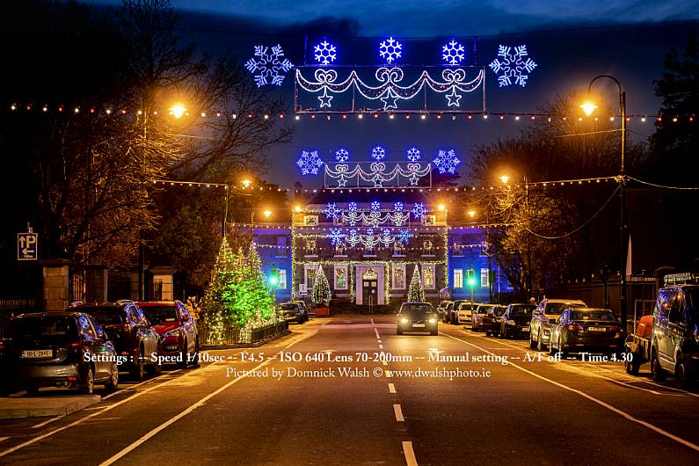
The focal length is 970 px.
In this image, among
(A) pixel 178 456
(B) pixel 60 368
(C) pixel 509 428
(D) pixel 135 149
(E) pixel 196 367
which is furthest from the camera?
(D) pixel 135 149

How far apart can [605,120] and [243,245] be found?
23254 mm

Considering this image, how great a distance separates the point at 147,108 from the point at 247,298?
345 inches

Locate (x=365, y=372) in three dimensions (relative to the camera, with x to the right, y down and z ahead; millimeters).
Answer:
(405, 3569, 24969)

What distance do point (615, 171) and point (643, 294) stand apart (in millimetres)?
17557

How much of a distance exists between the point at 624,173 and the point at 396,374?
14.9 meters

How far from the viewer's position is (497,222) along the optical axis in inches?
2694

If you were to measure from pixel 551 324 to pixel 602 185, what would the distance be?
2560 cm

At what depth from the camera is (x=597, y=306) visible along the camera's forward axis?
46.6 meters

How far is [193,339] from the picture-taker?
2902 centimetres

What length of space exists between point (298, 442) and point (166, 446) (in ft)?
5.62

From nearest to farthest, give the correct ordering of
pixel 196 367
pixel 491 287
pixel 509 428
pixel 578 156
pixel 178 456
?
pixel 178 456 → pixel 509 428 → pixel 196 367 → pixel 578 156 → pixel 491 287

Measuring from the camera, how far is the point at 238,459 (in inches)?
451

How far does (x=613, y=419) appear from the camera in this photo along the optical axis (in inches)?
606

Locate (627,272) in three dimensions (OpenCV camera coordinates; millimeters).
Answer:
(13609, 1916, 47750)

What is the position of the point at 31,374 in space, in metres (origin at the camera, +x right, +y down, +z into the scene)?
(-6.28, 2.78, 19.23)

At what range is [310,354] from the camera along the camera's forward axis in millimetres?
33156

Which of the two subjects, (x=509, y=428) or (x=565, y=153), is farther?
(x=565, y=153)

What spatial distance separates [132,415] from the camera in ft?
54.2

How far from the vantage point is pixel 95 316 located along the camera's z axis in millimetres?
23781

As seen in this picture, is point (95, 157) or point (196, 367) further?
point (95, 157)

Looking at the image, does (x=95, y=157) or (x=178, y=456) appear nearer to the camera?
(x=178, y=456)

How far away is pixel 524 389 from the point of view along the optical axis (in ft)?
67.3
